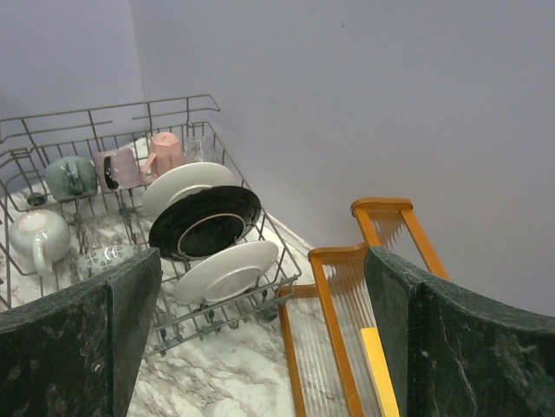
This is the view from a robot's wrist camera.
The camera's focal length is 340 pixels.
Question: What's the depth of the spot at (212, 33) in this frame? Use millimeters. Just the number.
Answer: 732

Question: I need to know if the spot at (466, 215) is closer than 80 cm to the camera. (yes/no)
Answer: Yes

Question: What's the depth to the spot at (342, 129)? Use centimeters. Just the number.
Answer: 64.9

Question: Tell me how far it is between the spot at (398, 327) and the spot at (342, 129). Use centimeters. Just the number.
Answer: 57.9

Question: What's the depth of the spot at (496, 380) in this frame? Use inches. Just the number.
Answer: 2.5

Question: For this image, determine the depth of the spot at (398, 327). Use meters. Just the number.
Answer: 0.110

